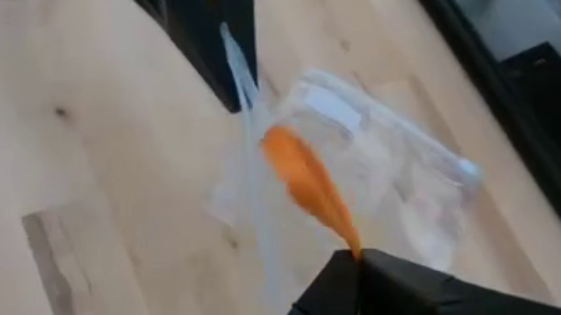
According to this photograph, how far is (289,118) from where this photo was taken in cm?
32.6

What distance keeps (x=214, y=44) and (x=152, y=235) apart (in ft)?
0.52

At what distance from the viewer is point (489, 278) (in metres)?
0.31

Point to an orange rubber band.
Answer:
(306, 191)

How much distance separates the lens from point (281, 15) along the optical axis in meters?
0.37

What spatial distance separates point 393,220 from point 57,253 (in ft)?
0.69

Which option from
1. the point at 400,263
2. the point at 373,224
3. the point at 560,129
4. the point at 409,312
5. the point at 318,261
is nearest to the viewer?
the point at 409,312

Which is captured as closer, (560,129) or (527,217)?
(527,217)

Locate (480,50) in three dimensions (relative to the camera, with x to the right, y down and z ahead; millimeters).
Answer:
(176, -94, 389)

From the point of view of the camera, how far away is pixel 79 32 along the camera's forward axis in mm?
315

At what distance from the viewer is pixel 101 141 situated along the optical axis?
0.930ft

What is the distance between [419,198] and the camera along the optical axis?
1.060ft

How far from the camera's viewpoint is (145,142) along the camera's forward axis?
290 millimetres

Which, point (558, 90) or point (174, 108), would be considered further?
point (558, 90)

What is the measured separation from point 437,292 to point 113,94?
0.27 metres

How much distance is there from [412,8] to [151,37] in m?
0.24

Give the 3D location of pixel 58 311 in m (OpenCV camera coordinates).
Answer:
(-0.116, 0.081, 0.236)

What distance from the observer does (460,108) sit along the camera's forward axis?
37.5cm
